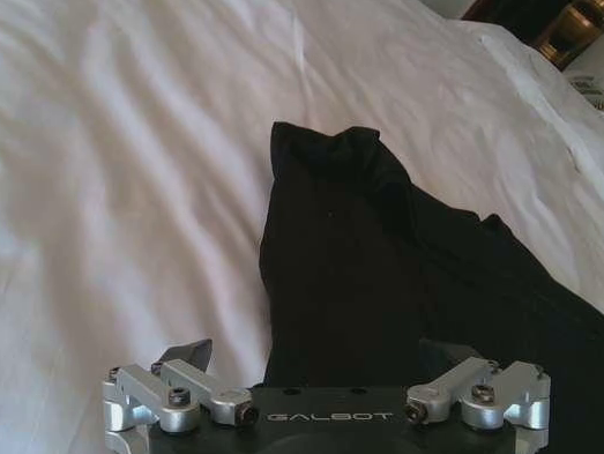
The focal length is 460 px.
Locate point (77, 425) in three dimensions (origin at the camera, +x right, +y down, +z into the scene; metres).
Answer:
(-0.093, 0.083, 0.183)

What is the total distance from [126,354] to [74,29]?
27.9cm

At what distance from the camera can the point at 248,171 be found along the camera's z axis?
364 millimetres

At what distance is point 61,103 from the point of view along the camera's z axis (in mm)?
301

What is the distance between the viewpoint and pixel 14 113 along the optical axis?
0.892 ft

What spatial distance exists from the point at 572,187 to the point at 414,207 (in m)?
0.677

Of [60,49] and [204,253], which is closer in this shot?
[204,253]

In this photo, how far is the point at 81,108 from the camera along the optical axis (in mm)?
310

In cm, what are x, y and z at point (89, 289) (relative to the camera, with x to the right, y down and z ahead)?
(-10.7, 3.1, 22.4)

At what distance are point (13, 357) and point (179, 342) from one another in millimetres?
76

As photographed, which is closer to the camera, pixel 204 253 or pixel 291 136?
pixel 204 253

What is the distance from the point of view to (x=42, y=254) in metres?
0.221

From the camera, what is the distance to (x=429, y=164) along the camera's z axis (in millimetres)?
583

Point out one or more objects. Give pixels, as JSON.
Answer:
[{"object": "dark cloth", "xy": [382, 295]}]

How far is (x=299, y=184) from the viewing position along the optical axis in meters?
0.361

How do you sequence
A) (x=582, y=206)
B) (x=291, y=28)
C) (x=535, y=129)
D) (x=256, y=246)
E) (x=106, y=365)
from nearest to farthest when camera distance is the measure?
(x=106, y=365), (x=256, y=246), (x=291, y=28), (x=582, y=206), (x=535, y=129)

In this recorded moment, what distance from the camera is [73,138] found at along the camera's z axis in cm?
28.7

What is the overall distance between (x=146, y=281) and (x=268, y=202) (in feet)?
0.430
